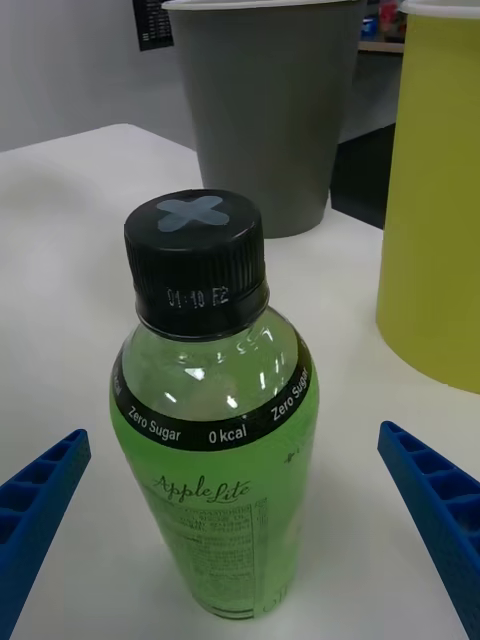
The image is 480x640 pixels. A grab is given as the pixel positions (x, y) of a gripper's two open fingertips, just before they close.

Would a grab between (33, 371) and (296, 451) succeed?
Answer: No

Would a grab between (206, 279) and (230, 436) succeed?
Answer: Yes

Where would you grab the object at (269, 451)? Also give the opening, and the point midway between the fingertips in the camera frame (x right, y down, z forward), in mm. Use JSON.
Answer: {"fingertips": [[62, 392], [342, 306]], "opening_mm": 71, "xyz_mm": [-5, 5, 95]}

